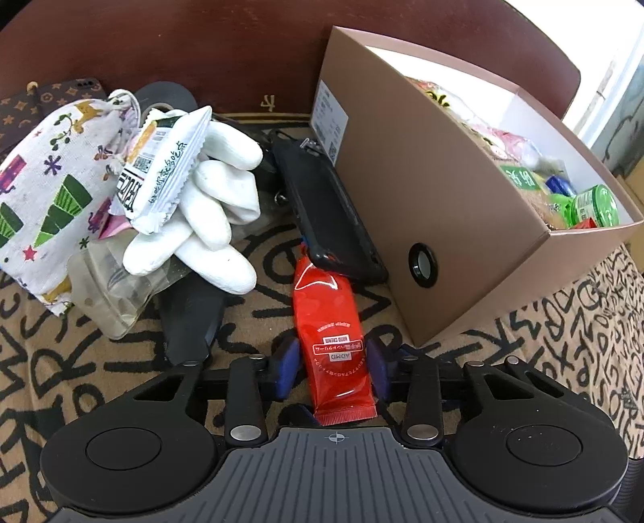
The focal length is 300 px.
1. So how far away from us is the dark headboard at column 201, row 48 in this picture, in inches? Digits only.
7.8
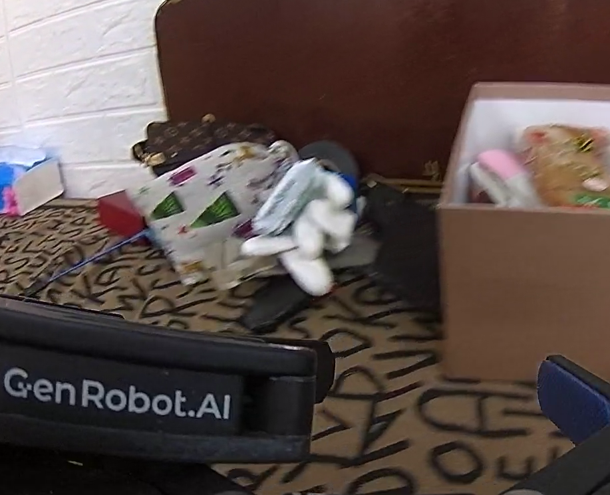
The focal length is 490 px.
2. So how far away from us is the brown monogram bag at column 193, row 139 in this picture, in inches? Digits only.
19.6
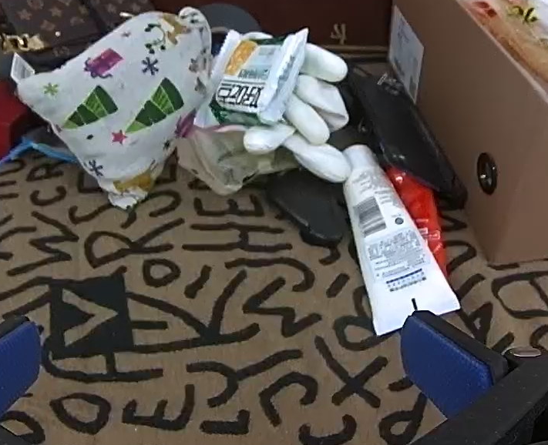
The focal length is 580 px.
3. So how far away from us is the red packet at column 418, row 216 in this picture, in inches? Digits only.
13.6
